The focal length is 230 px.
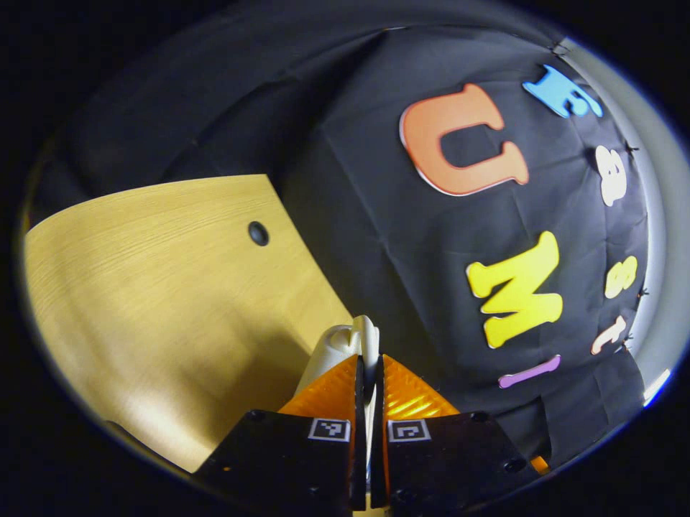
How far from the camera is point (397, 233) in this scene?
0.47 meters

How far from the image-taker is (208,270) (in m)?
0.27

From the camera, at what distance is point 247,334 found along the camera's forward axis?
10.92 inches

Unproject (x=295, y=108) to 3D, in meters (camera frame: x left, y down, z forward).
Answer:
(0.122, -0.369, 0.390)

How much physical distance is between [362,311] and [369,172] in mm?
375

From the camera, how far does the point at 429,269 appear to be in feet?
1.60

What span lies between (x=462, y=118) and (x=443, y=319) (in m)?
0.55

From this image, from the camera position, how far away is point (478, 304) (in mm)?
496

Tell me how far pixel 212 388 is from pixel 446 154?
57.6 centimetres

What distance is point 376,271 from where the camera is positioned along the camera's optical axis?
511 mm

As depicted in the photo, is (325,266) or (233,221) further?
(325,266)

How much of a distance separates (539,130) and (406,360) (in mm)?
824

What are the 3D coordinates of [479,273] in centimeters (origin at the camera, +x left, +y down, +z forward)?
(-31.2, 4.1, 46.7)

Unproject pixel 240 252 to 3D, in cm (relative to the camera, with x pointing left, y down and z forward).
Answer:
(16.6, -1.1, 33.4)

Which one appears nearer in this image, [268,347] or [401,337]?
[268,347]

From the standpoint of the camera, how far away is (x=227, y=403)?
0.18m

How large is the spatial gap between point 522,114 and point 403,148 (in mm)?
334

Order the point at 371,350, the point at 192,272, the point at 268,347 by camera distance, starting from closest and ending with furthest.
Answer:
the point at 371,350
the point at 192,272
the point at 268,347

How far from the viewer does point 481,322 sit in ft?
1.69

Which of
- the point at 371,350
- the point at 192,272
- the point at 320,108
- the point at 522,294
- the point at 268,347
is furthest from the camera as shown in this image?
the point at 522,294

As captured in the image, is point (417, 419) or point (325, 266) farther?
point (325, 266)

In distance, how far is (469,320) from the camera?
0.52 metres

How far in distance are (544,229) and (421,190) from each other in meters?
0.34
